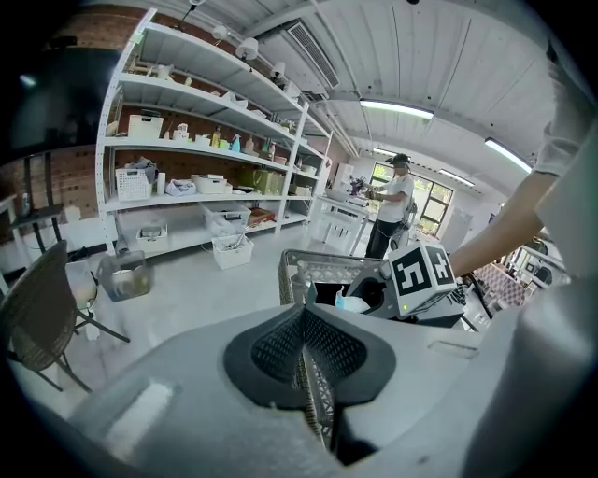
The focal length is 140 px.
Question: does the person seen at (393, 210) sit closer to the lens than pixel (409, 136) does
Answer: yep

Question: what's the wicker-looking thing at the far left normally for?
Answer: It's a chair, so it's normally used for sitting on.

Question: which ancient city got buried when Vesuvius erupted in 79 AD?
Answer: Pompeii was buried by the eruption, along with nearby Herculaneum.

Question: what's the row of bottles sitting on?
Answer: The bottles are sitting on a shelf of the big white shelving unit.

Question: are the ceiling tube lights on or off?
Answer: The ceiling tube lights are on.

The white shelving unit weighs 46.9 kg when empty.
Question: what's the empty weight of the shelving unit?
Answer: 46.9 kg

